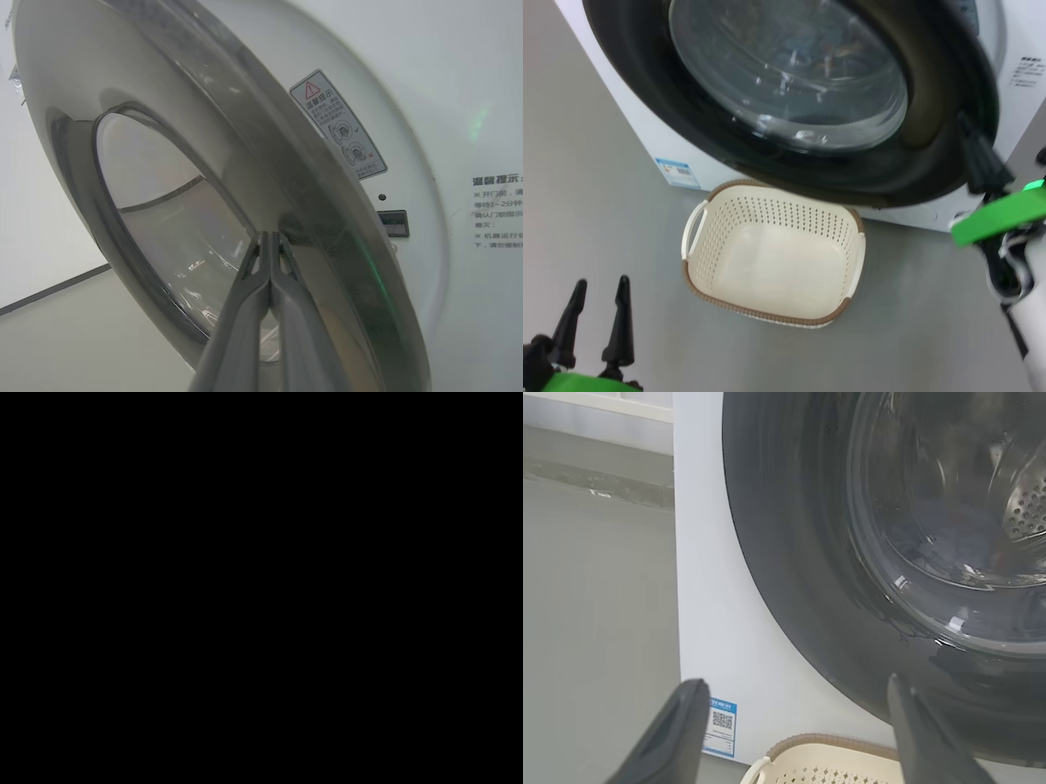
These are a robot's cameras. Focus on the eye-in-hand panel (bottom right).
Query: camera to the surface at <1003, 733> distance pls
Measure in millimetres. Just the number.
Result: 402
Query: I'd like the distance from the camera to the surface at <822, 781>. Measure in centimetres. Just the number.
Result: 53.3
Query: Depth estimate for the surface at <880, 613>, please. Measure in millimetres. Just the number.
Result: 397
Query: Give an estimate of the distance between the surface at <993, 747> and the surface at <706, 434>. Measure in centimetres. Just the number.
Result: 37.9
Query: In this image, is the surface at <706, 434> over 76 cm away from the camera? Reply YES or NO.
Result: NO
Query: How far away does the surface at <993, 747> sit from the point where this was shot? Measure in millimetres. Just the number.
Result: 405
